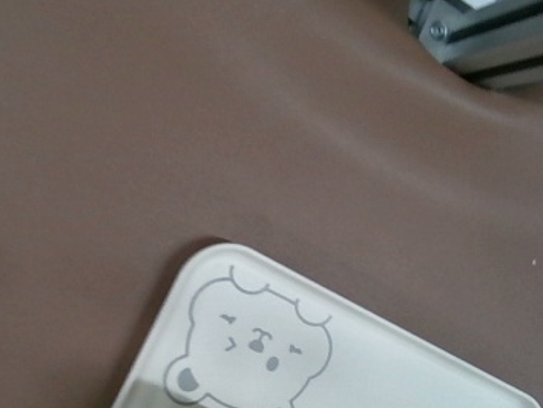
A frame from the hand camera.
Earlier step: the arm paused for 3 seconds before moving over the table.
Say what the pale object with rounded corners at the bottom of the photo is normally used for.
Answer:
It is normally used for holding or carrying things.
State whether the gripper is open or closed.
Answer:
No gripper jaws are clearly visible, so it can't be told from this photo.
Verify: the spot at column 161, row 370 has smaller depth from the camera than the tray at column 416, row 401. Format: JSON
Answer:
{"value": true}
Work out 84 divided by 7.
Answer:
12
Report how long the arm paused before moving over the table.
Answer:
The arm paused for 3 seconds.
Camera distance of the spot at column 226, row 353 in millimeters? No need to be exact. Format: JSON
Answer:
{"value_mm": 361}
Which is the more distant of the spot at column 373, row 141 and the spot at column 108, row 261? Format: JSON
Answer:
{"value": "spot at column 373, row 141"}
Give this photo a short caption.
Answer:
Bear-print tray on brown surface
